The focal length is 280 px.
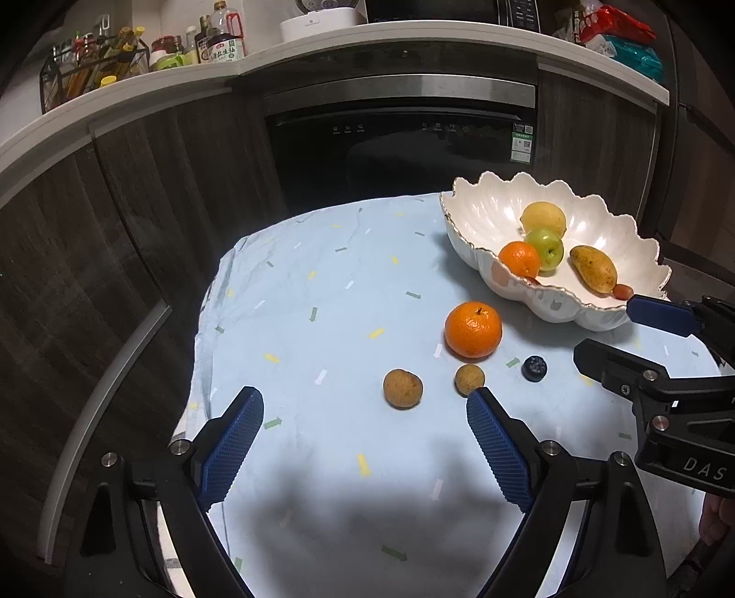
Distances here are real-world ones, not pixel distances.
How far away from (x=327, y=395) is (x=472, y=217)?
0.26 m

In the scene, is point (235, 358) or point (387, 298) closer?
point (235, 358)

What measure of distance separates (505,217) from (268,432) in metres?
0.37

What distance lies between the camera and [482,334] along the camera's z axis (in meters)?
0.20

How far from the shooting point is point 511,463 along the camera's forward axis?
68 mm

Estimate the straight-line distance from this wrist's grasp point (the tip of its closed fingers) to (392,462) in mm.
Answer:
70

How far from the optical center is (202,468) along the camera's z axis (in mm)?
61

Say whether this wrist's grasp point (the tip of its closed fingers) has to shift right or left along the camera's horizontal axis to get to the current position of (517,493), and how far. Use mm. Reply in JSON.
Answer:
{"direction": "right", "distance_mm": 45}

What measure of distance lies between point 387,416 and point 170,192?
1.629ft

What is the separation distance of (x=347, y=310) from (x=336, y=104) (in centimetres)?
47.8

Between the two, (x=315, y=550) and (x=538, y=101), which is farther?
(x=538, y=101)

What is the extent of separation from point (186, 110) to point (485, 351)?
60.5 cm

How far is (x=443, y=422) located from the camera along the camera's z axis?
178mm

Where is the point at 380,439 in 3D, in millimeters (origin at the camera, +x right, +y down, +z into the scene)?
(10, 84, 174)

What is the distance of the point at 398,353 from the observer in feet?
0.74

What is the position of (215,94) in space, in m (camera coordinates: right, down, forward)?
(-0.312, -0.454, 0.397)

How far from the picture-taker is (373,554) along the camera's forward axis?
0.387 ft

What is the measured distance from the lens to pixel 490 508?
0.422 feet

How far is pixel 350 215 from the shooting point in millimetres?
410

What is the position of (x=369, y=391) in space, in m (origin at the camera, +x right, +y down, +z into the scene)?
(0.003, 0.058, 0.202)

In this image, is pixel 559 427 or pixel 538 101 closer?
pixel 559 427

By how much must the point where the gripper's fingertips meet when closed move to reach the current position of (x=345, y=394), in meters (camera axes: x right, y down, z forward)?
(-0.014, 0.026, 0.071)

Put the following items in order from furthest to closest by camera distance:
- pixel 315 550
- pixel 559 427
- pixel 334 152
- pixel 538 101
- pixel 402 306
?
pixel 334 152, pixel 538 101, pixel 402 306, pixel 559 427, pixel 315 550

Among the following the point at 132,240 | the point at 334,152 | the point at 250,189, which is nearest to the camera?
the point at 132,240

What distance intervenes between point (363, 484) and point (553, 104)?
0.65 m

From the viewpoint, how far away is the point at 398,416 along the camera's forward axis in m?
0.19

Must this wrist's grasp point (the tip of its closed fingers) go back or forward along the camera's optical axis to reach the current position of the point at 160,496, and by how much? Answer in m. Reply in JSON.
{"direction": "back", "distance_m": 0.085}
